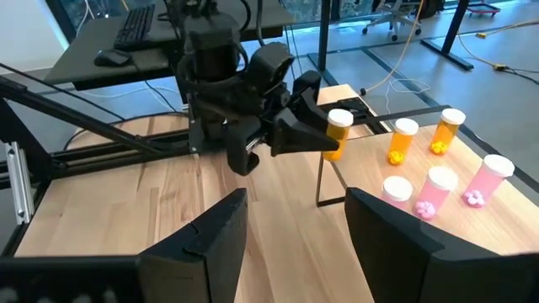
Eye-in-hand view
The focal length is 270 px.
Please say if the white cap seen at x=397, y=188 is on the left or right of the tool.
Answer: That's right.
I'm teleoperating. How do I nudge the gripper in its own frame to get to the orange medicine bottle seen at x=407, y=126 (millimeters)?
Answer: Move the gripper 150 millimeters to the right, 33 millimeters down and 226 millimeters forward.
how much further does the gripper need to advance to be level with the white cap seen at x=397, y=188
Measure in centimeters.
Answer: Approximately 13.7 centimeters.
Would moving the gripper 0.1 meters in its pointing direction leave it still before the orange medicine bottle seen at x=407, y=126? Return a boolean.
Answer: true
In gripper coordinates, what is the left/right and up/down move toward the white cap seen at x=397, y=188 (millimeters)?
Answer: The alignment correction needed for the white cap seen at x=397, y=188 in gripper coordinates is 108 millimeters to the right and 70 millimeters down.
